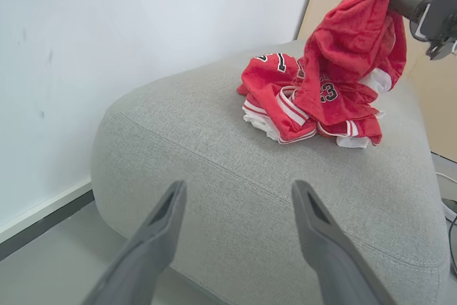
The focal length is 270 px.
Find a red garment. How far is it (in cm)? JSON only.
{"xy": [351, 43], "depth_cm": 31.1}
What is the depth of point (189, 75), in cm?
47.4
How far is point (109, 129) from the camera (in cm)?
38.2
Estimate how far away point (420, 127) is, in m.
0.562
